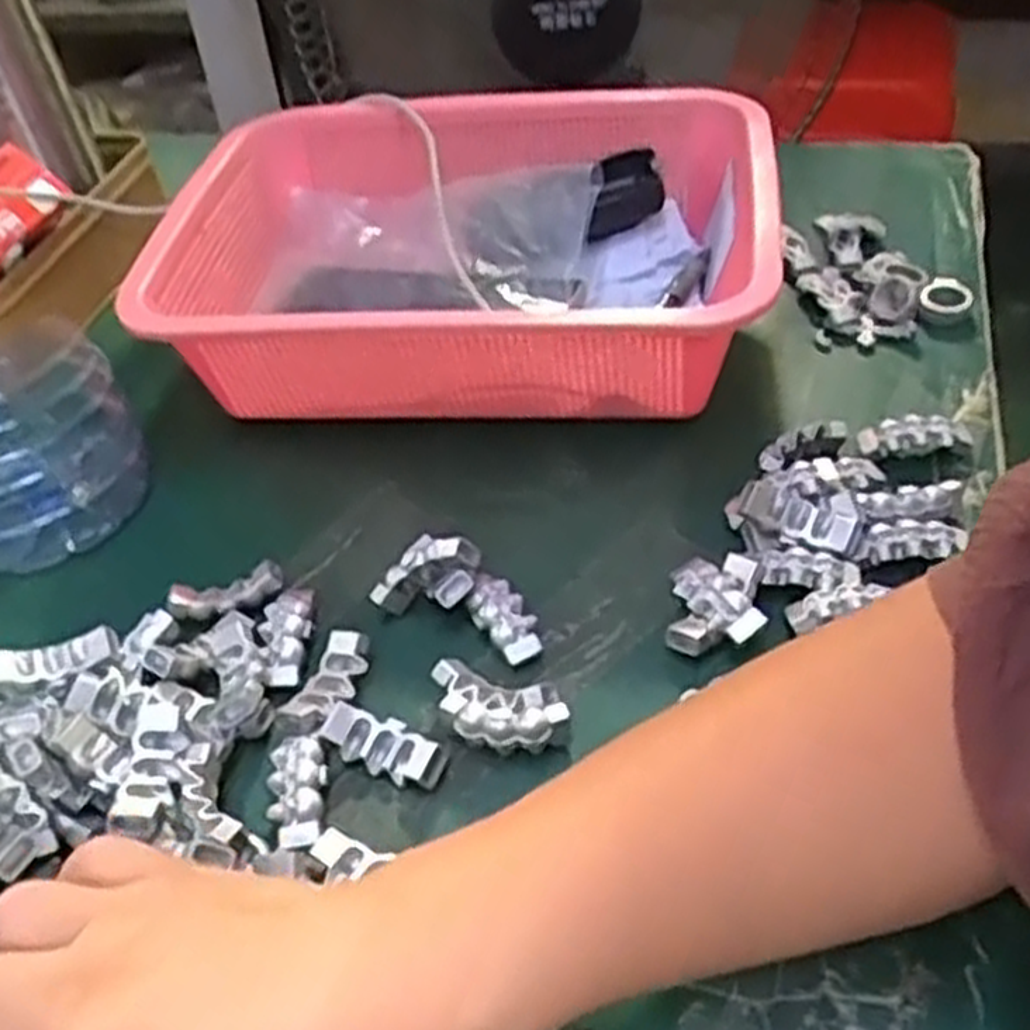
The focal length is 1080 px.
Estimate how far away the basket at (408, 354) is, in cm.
55.6
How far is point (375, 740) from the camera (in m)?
0.386
